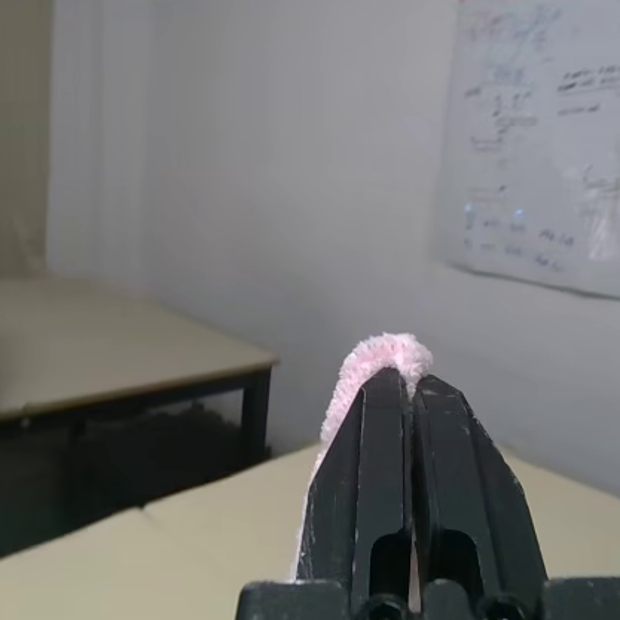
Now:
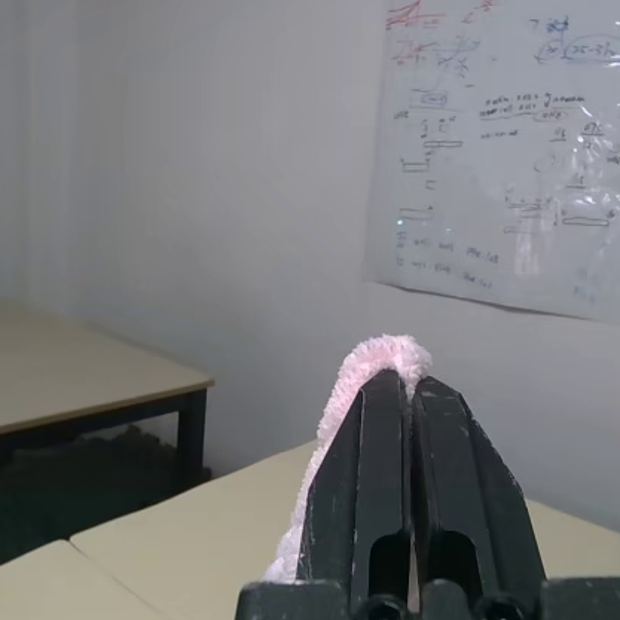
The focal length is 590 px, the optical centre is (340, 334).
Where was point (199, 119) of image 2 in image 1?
[267, 99]
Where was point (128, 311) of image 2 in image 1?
[195, 290]
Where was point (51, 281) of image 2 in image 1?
[122, 260]
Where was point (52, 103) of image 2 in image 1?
[126, 86]
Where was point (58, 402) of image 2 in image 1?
[130, 376]
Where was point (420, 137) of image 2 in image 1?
[492, 114]
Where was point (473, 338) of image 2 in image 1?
[543, 323]
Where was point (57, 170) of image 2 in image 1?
[129, 151]
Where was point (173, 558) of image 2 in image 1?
[239, 532]
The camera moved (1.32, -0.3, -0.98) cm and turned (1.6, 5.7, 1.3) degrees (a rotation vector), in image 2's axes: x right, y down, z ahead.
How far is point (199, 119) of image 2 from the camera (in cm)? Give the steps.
In image 1: (267, 99)
Lens distortion: small
Corrected for the turn = (267, 99) rotated by (-1.6, -5.7, -1.3) degrees = (202, 116)
Parallax in x = 202 − 199 = 3 px, too small to triangulate
Depth ≈ 176.4 cm
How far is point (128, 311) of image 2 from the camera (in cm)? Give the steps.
In image 1: (195, 290)
Lens distortion: small
Corrected for the turn = (195, 290) rotated by (-1.6, -5.7, -1.3) degrees = (130, 310)
Parallax in x = 130 − 128 = 2 px, too small to triangulate
Depth ≈ 207.1 cm
